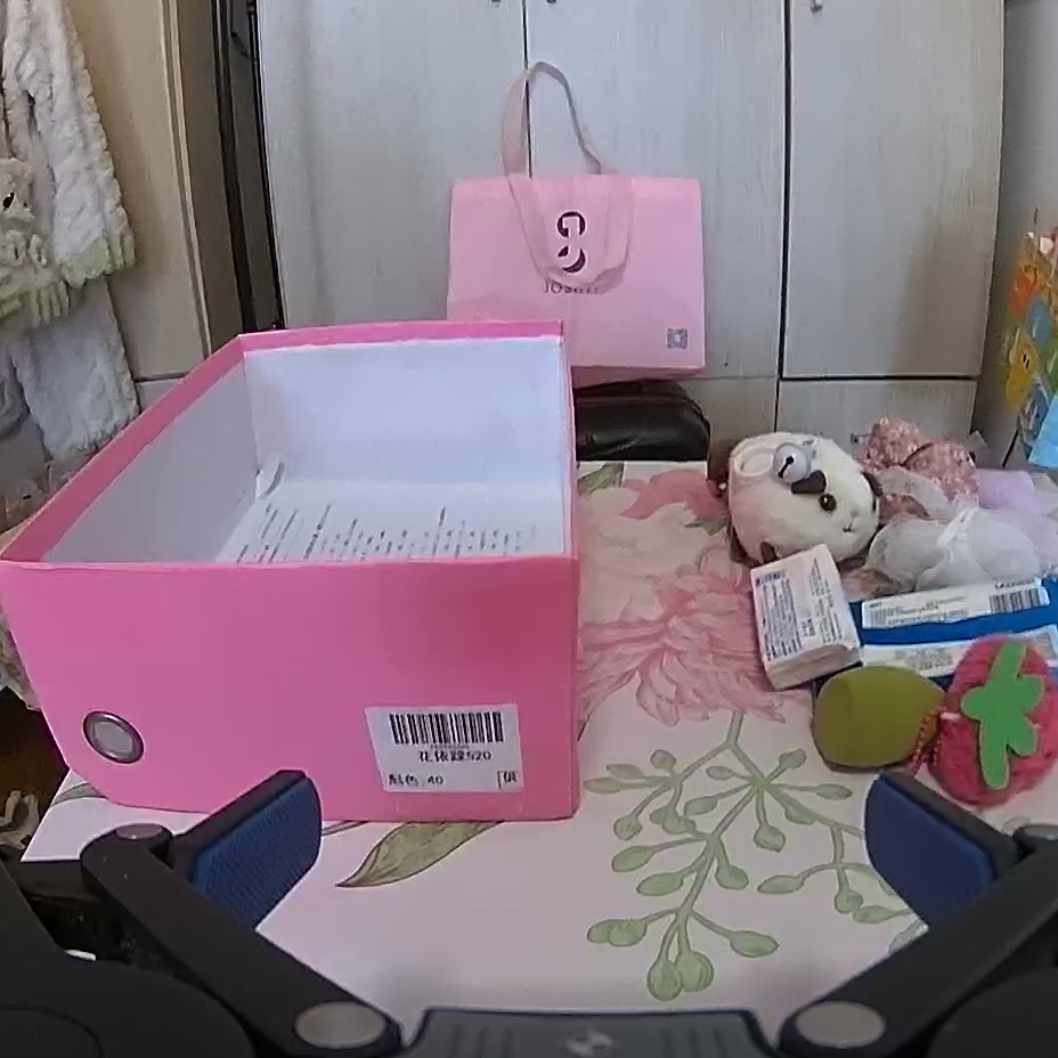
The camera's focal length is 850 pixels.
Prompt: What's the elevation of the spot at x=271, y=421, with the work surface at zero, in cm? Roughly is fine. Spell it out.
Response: six centimetres

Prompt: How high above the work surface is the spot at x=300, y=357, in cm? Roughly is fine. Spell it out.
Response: ten centimetres

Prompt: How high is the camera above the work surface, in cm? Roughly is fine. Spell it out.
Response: twenty-three centimetres

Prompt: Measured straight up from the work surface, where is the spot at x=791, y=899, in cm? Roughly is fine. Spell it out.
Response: zero centimetres

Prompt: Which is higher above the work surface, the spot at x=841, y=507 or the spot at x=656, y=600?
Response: the spot at x=841, y=507

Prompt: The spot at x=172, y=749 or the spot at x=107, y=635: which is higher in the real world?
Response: the spot at x=107, y=635

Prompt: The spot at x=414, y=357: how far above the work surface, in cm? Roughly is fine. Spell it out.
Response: nine centimetres

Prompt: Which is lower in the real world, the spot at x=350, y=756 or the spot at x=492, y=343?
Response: the spot at x=350, y=756

